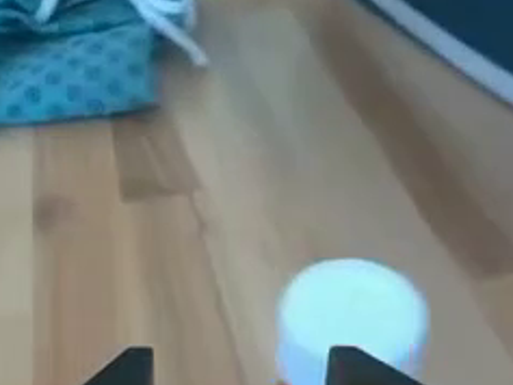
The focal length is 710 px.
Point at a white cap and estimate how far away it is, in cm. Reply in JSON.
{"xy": [351, 303], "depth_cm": 14.3}
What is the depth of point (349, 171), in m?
0.33
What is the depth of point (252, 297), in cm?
28.1
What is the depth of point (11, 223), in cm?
32.5
